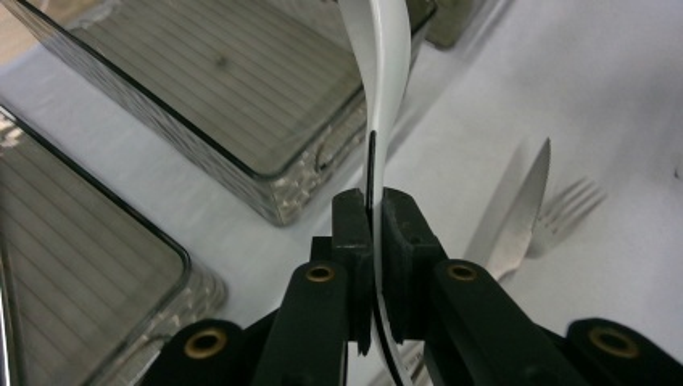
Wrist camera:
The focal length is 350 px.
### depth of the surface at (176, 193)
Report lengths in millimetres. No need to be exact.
around 232 millimeters

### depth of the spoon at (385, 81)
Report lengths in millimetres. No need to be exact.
around 81 millimeters

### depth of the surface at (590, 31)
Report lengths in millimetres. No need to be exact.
around 315 millimeters

